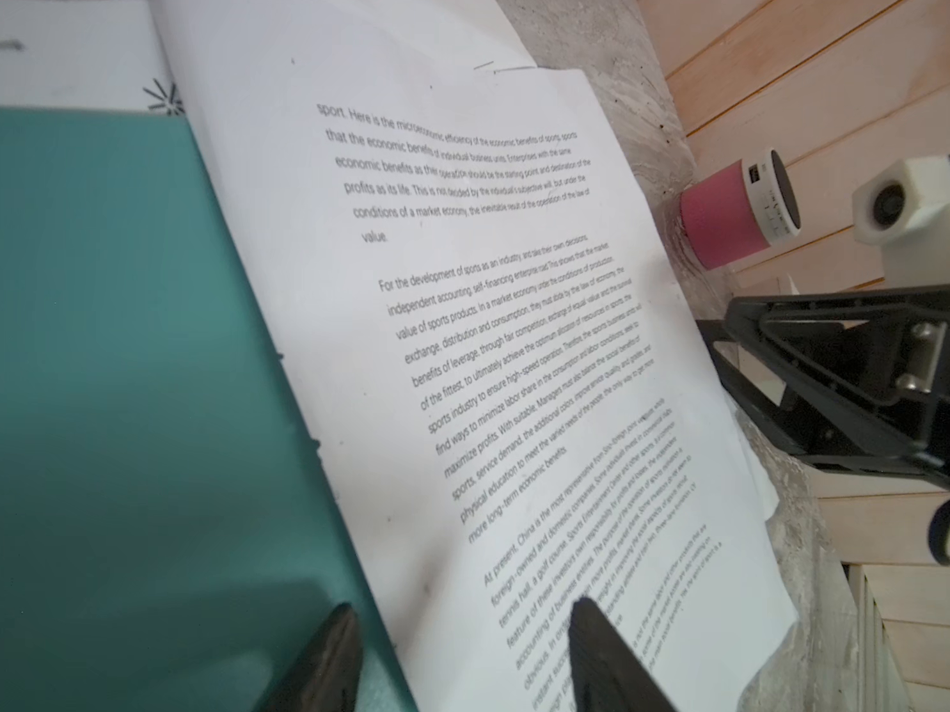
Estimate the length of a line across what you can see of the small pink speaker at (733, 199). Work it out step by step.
True size ≈ 5.9 cm
Opposite edges: (722, 169), (754, 252)
Apparent size = √((754 - 722)² + (252 - 169)²) = 89 px
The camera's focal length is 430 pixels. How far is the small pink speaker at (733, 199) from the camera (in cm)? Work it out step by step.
Depth = focal length × true size / apparent size = 430 × 5.9 / 89 = 28.5 cm
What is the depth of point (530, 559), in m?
0.140
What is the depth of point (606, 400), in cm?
18.8
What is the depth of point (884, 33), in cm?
32.8
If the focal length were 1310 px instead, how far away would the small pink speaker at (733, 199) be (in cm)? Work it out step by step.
Depth = focal length × true size / apparent size = 1310 × 5.9 / 89 = 86.8 cm
